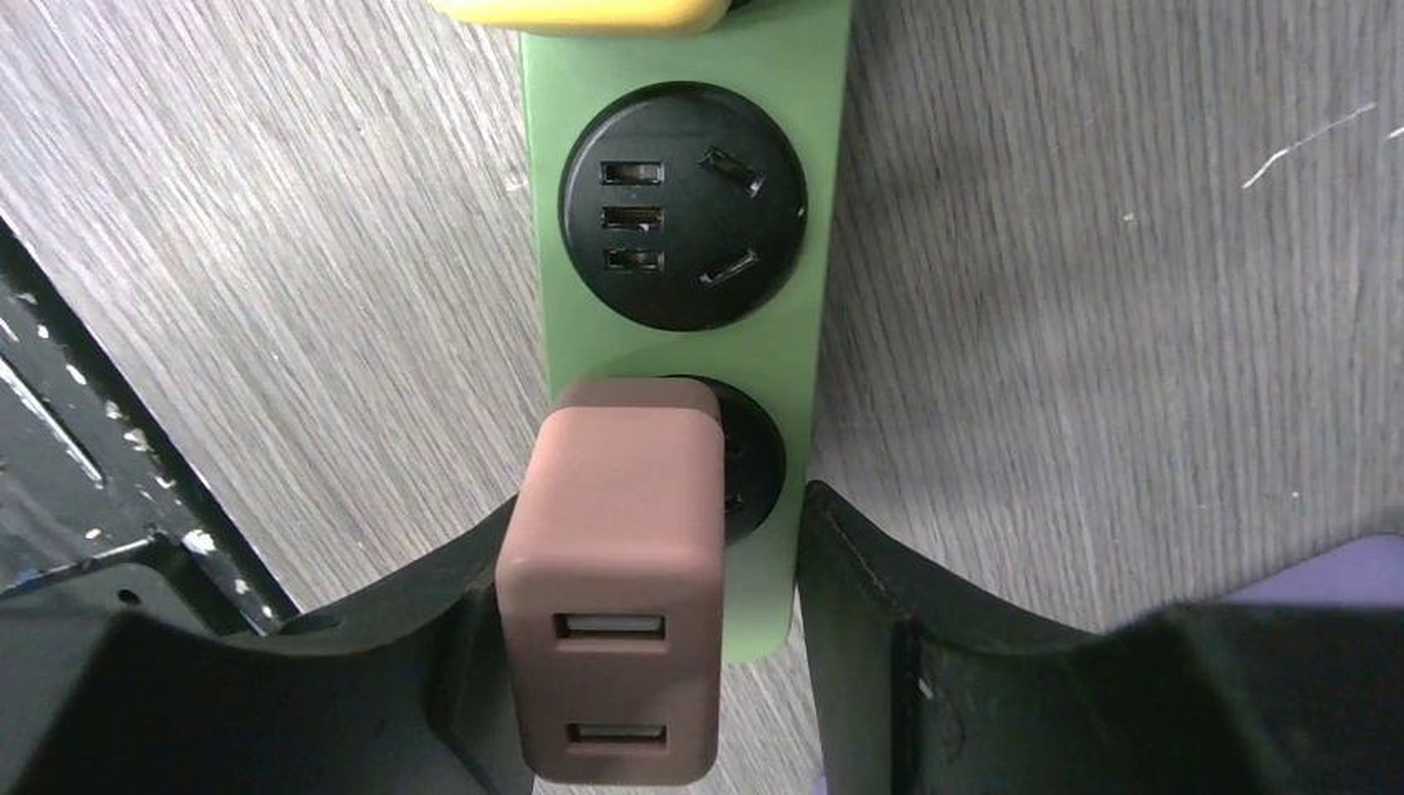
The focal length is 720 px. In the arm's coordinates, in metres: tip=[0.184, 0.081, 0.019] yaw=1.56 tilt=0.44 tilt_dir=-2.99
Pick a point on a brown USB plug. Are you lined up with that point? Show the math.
Brown USB plug: at (613, 578)
Spot straight below the gripper: (678, 493)
Gap right in the image ≈ -0.002 m
Gap up in the image ≈ 0.026 m, ignoring height (the point only appears below the landing spot because of the viewpoint)
Image right, in the arm's axes = (cos(yaw), sin(yaw)) = (cos(1.56), sin(1.56)) = (0.011, 1.000)
Image up, in the arm's axes = (-sin(yaw), cos(yaw)) = (-1.000, 0.011)
Move = gap right * image right + gap up * image up = -0.002 * (0.011, 1.000) + 0.026 * (-1.000, 0.011) = (-0.026, -0.002) m
Goal = tip + move = (0.184, 0.081) + (-0.026, -0.002) = (0.158, 0.079) m
Length of the move = sqrt((-0.026)^2 + (-0.002)^2) = 0.026 m
Lined up (within 0.02 m)? 0.026 >= 0.02, so no
